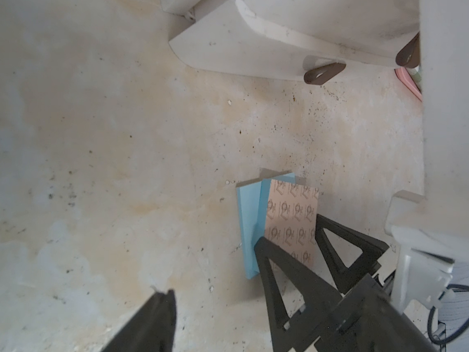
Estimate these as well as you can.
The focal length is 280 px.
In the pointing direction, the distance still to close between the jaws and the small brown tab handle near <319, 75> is 7.5 inches.
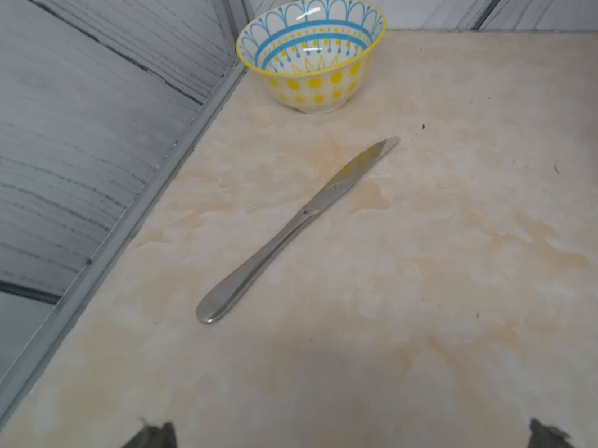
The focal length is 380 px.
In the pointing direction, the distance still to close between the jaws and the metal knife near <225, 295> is 4.6 inches.
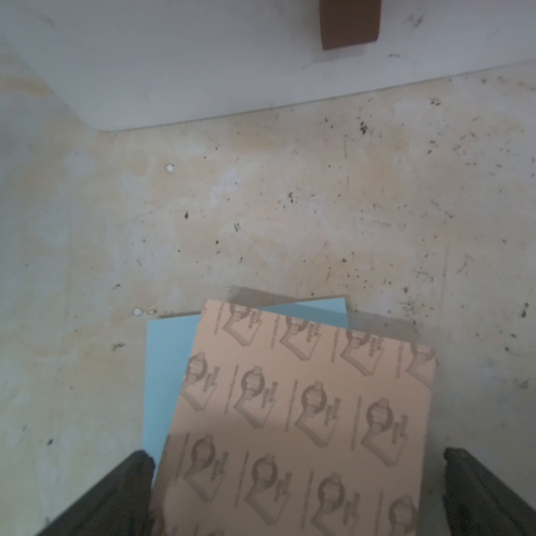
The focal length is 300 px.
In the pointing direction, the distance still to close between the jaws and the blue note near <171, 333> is 1.2 inches.
